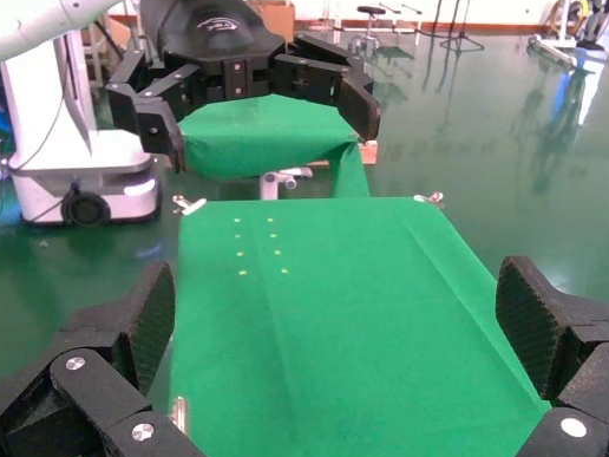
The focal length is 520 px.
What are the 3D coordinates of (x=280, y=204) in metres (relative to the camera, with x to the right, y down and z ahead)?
(-0.056, -0.054, 1.195)

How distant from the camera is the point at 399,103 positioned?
364.6cm

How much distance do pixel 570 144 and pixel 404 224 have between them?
2.392 meters

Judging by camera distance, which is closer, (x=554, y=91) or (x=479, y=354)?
(x=479, y=354)

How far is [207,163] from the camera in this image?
1664 mm

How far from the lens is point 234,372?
2.438ft

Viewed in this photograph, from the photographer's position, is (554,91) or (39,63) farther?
(554,91)

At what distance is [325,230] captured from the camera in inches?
42.95

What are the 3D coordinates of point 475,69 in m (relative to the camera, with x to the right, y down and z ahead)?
(1.430, -1.335, 4.345)

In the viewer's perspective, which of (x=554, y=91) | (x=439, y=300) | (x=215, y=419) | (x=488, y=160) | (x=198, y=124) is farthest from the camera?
(x=554, y=91)

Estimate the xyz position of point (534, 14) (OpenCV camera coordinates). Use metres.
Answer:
(2.391, -2.224, 5.395)

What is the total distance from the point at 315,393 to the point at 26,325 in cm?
140.7

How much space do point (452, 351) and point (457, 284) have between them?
17.8cm

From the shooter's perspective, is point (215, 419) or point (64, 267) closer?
point (215, 419)

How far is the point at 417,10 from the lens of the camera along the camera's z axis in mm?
5188

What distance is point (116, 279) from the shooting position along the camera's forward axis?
195.6cm

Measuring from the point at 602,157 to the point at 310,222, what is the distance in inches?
96.27

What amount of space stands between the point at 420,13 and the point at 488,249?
12.350 ft

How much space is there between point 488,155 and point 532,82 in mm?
1545

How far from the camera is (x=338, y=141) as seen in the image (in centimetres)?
165.7

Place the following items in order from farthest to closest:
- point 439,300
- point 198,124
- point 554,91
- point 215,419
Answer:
point 554,91 > point 198,124 > point 439,300 > point 215,419

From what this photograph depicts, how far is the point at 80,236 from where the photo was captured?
2193 millimetres

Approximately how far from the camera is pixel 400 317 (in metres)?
0.853
